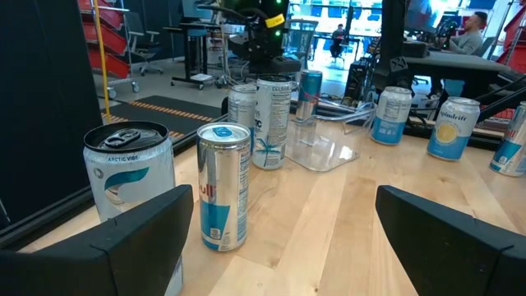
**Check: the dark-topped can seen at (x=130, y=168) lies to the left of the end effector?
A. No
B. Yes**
B

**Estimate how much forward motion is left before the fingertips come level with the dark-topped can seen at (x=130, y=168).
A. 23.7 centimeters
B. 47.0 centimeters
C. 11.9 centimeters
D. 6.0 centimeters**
D

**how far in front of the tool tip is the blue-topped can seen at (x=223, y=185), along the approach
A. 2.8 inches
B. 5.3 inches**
B

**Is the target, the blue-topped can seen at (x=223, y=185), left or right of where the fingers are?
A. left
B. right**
A

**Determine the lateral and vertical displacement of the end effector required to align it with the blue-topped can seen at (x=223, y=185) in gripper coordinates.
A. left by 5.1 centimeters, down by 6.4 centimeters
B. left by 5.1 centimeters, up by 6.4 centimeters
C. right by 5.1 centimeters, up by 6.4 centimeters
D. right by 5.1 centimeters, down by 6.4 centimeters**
A

